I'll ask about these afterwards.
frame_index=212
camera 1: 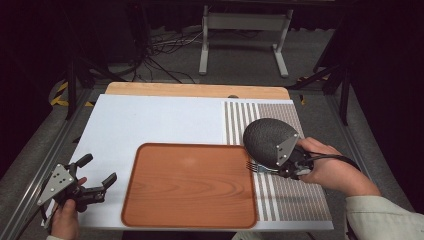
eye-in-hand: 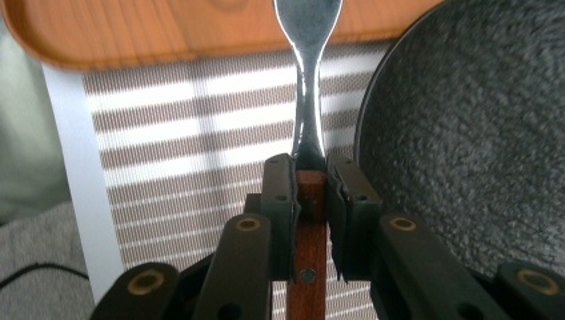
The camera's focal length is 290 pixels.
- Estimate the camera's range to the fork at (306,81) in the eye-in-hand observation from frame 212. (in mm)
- Approximately 94 mm.
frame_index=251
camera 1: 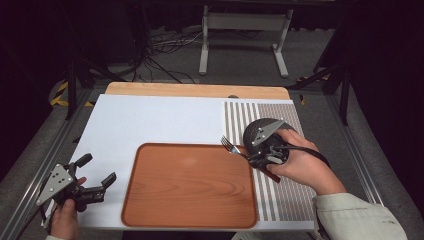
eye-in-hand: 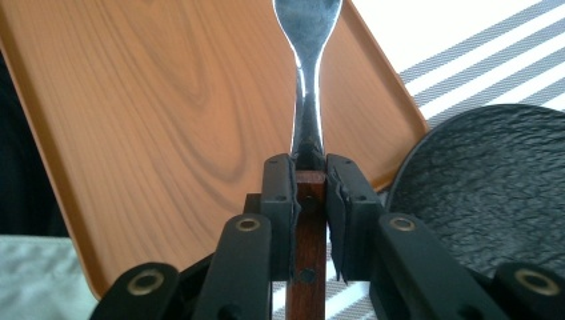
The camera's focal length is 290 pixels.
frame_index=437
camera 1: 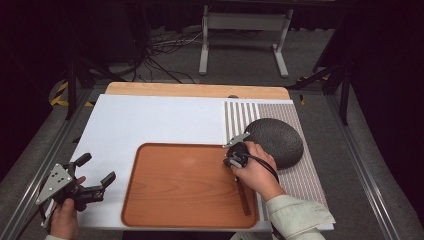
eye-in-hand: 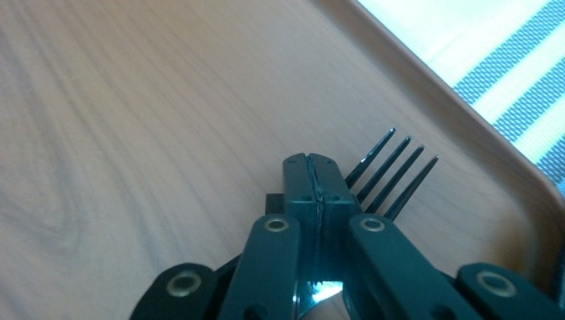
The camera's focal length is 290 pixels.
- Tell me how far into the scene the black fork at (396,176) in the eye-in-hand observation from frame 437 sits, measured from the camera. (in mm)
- Looks like 114 mm.
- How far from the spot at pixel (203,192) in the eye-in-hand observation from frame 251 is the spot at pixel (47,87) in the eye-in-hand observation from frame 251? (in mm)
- ~154 mm
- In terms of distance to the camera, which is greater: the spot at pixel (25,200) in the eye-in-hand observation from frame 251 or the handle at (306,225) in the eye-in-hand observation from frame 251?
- The spot at pixel (25,200) in the eye-in-hand observation from frame 251, I'd say.
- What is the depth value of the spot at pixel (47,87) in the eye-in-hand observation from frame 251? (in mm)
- 231 mm or so.
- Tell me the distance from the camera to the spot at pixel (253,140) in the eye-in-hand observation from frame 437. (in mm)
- Around 120 mm.
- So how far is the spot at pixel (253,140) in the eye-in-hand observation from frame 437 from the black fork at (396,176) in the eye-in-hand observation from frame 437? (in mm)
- Estimated: 59 mm.
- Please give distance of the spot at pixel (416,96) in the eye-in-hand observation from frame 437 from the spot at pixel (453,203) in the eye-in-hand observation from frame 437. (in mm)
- My estimate is 45 mm.
